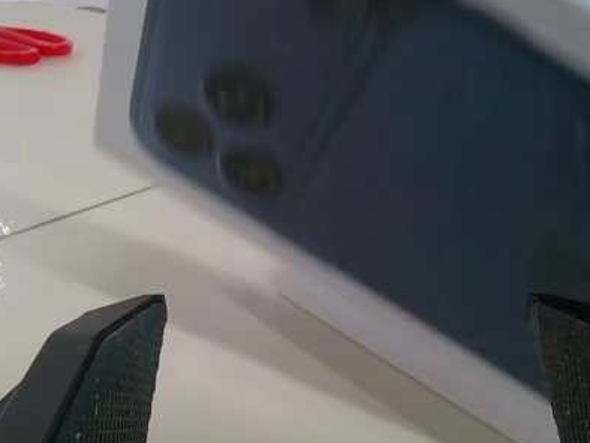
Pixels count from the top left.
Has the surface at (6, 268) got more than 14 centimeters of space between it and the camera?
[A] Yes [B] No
[A]
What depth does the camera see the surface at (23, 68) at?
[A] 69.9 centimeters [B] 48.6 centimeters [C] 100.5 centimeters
[B]
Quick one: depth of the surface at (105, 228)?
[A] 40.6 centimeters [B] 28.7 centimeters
[B]
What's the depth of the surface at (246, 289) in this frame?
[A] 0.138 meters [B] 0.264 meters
[B]
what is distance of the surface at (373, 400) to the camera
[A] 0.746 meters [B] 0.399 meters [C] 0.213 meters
[C]
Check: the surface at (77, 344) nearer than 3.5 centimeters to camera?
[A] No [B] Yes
[A]
